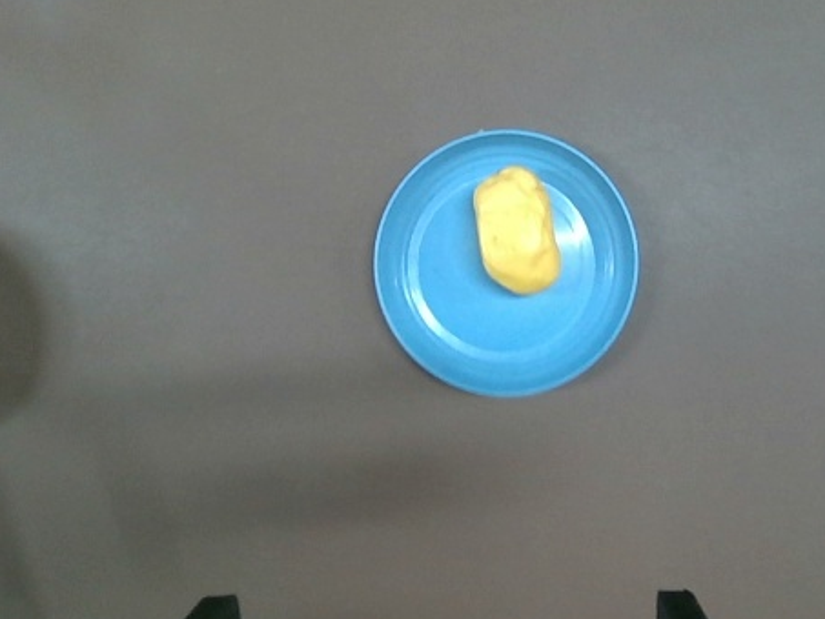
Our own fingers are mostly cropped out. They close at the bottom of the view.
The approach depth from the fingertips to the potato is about 35.6 cm.
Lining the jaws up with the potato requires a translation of 2.7 cm to the right and 10.0 cm up.
